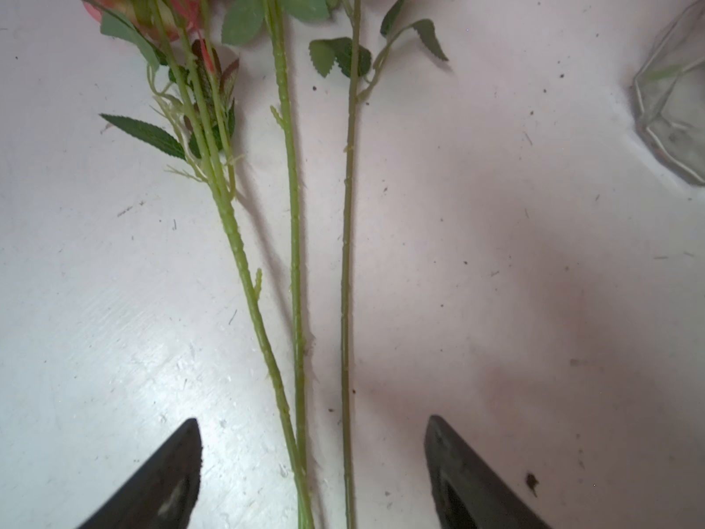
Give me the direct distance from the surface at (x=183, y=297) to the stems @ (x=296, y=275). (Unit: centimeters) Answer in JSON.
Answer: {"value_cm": 6.5}
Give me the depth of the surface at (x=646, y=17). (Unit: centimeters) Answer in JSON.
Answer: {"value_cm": 21.7}
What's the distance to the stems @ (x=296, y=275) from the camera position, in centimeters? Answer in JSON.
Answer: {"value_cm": 16.3}
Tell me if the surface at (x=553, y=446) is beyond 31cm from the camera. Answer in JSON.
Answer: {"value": false}
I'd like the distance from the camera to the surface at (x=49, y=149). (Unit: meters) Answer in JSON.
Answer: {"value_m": 0.166}
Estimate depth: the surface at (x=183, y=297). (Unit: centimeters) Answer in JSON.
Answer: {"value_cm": 15.8}
